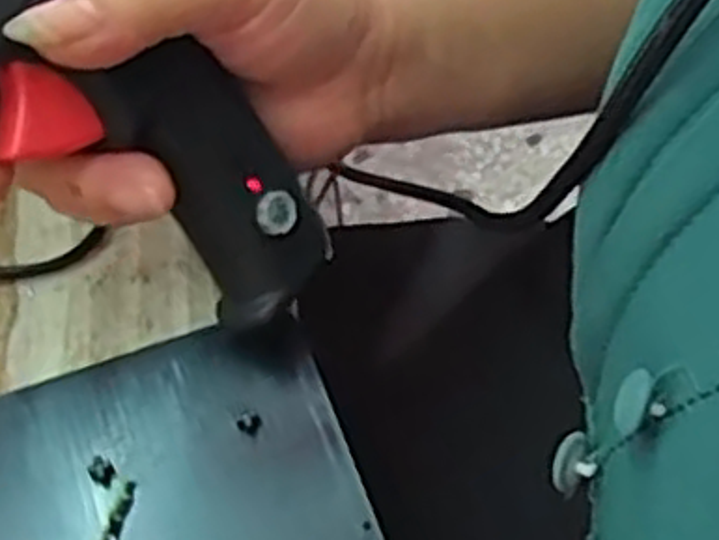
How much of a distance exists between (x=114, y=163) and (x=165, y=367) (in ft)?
0.238

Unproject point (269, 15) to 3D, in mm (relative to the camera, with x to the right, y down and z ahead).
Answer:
(-23, -63, 272)

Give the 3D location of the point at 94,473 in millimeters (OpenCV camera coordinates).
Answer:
(-72, 54, 301)

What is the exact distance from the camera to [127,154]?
0.269 meters

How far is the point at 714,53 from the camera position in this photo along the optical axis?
222mm

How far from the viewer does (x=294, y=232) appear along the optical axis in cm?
29.7

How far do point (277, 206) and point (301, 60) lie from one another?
0.127 ft

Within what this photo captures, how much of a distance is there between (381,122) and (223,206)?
0.061 meters

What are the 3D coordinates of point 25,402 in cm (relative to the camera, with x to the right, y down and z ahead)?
(-9.5, 3.7, 31.2)

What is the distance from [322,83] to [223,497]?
0.113 m

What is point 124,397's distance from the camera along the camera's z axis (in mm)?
314

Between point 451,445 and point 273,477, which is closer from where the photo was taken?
point 273,477

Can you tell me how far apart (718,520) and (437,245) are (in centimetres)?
39.2

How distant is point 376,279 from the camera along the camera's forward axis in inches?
22.32

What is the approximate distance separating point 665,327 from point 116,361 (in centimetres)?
16.4

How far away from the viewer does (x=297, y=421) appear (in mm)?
313

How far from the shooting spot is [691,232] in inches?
8.53

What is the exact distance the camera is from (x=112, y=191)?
270 millimetres

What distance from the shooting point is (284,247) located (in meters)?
0.297
